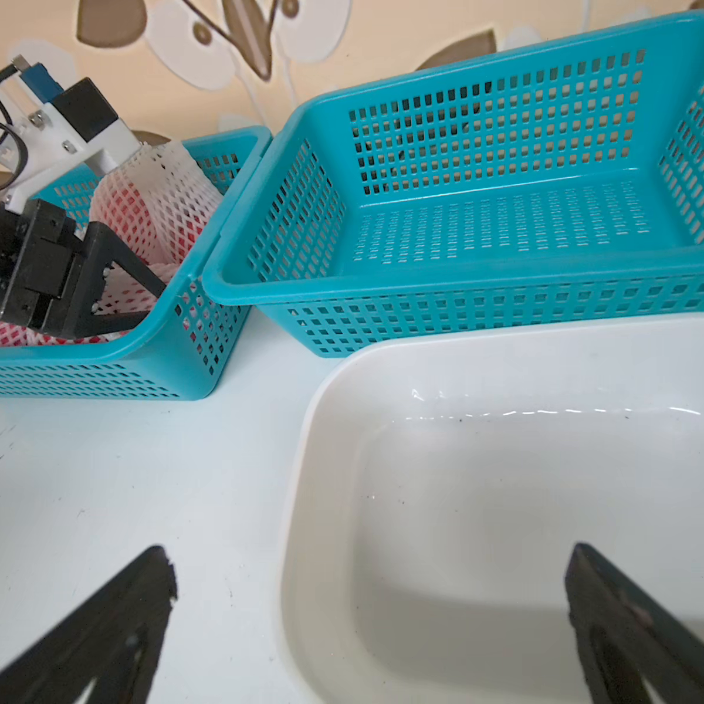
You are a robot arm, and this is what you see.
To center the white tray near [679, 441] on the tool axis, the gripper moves 174 mm right and 54 mm down.
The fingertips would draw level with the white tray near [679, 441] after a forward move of 112 mm.
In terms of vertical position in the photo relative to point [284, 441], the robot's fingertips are further down.
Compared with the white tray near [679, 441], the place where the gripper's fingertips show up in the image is lower.
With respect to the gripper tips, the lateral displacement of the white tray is 174 mm right.
